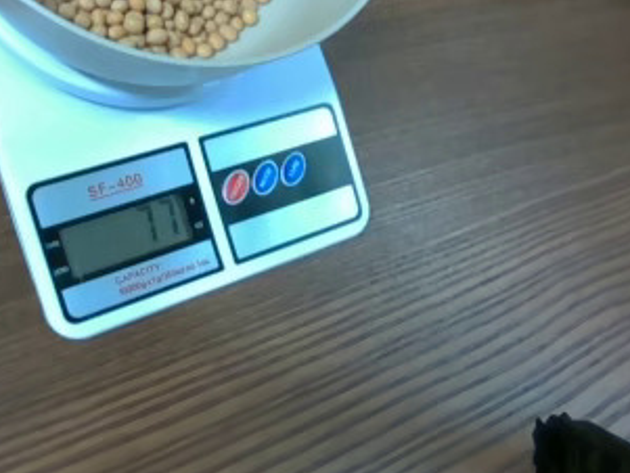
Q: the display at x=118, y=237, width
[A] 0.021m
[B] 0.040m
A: [A] 0.021m
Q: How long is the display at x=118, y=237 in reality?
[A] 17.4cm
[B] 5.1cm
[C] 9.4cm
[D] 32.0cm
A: [B] 5.1cm
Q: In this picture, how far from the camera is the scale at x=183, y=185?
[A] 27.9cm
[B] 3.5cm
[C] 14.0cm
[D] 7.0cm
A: [A] 27.9cm
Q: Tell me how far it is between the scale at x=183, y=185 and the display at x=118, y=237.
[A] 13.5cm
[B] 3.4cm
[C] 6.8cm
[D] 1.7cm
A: [B] 3.4cm
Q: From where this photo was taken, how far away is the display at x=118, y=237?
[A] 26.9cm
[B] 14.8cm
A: [A] 26.9cm
